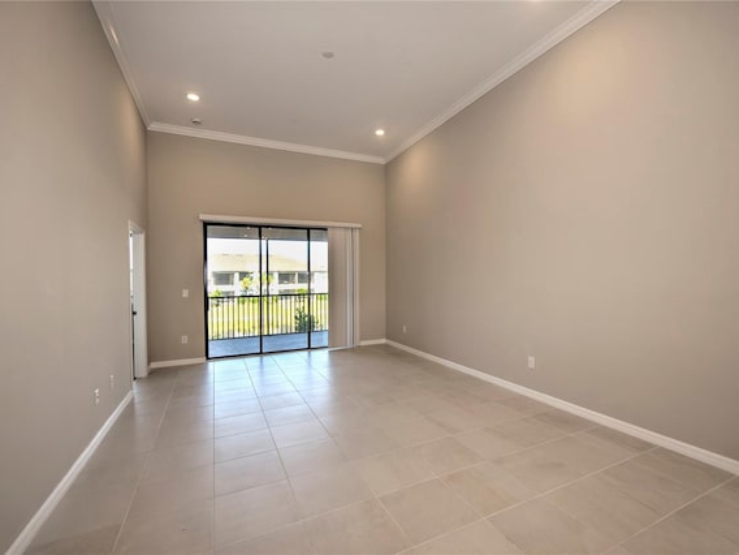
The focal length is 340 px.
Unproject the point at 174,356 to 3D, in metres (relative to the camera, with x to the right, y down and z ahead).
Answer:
(-2.90, 1.18, 5.21)

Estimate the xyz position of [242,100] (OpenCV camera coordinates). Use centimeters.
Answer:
(-160, -223, 439)

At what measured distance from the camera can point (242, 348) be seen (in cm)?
607

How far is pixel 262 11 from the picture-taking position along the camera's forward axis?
2.92 meters

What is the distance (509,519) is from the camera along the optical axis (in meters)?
1.83

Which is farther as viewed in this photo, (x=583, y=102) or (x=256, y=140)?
(x=256, y=140)

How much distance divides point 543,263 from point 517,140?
139 cm

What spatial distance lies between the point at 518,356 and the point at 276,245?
415cm

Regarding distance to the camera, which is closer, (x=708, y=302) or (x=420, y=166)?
(x=708, y=302)

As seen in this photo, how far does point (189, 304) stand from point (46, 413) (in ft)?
11.2

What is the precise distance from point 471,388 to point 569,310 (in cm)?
141

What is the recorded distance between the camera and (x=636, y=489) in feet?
6.70

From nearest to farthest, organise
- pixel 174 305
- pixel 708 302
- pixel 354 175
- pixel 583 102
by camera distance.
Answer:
pixel 708 302
pixel 583 102
pixel 174 305
pixel 354 175

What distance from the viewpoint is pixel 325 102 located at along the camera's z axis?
443cm

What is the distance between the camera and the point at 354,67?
3.69 m

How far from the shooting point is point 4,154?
1673 mm

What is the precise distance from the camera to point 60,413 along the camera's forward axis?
2.19m

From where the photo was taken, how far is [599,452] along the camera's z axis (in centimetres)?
247

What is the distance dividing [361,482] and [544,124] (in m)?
3.55

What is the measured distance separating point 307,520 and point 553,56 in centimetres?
426

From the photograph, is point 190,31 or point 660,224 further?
point 190,31

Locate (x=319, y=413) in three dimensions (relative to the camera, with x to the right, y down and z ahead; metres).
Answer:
(-0.48, 1.31, 3.32)

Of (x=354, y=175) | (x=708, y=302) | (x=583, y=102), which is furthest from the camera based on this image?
(x=354, y=175)
